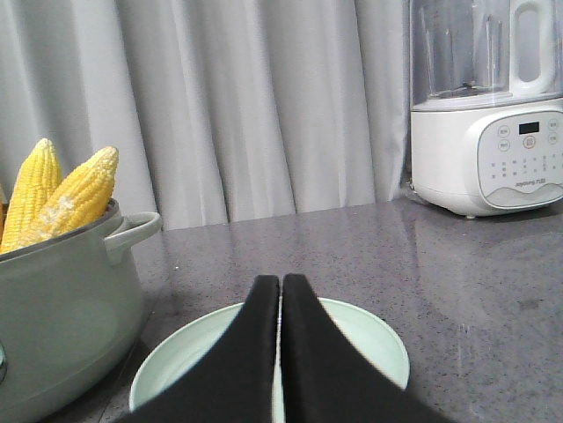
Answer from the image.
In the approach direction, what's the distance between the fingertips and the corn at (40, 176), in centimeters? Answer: 32.3 cm
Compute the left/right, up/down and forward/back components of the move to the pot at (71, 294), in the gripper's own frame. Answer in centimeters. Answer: Left by 14.6 cm, then down by 10.5 cm, then forward by 17.3 cm
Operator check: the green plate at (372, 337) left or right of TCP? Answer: Right
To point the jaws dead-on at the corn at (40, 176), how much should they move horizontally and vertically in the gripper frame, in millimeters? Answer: Left by 235 mm, then down by 64 mm
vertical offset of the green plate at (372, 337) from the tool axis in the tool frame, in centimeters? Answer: Down by 15.2 cm
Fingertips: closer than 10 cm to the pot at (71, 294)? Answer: No
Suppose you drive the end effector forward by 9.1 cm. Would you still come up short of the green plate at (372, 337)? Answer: Yes
